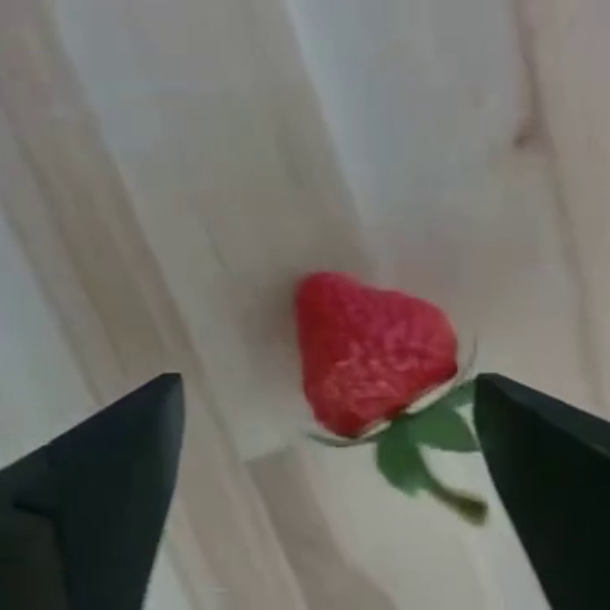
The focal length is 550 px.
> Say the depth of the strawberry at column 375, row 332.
approximately 10.8 centimeters
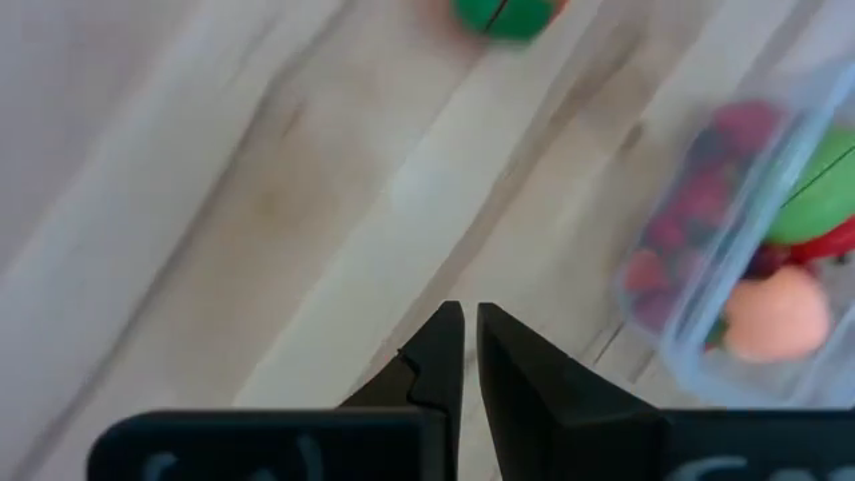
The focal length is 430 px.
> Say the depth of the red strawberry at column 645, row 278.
approximately 23.4 centimeters
